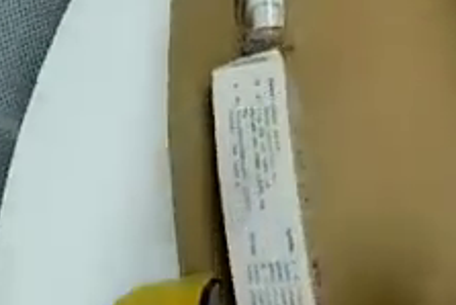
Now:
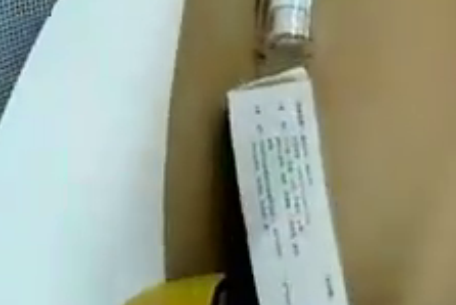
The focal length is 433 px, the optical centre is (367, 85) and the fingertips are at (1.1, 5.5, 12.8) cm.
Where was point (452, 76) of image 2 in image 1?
[419, 51]
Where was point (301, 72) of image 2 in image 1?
[275, 54]
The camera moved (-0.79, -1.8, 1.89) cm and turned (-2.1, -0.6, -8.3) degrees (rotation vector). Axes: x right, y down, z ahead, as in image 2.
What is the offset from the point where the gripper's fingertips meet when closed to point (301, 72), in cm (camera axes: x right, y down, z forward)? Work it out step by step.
Same point in image 1: (275, 54)
Lens distortion: small
With the camera's turn undone = (275, 54) rotated by (2.1, 0.6, 8.3) degrees = (286, 25)
Shift in y = 25 - 72 = -47 px
Pixels from centre = 25 - 85 = -60 px
Depth = (focal length × move down - pixels from centre × move ahead) / shift = (433 × (-1.8) - (-60) × 1.89) / (-47) = (-779.4 - (-113.4)) / (-47) = -666 / (-47) = 14.2 cm
Right of the camera = (x - centre x) × depth / focal length = (301 - 367) × 14.2 / 433 = -2.2 cm
Down from the camera = (y - centre y) × depth / focal length = (72 - 85) × 14.2 / 433 = -0.4 cm
From the fingertips = (right, down, depth) - fingertips = (-2.2, -0.4, 14.2) - (1.1, 5.5, 12.8) = (-3.3, -5.9, 1.4) cm
Would closing now pinch that exact spot? no
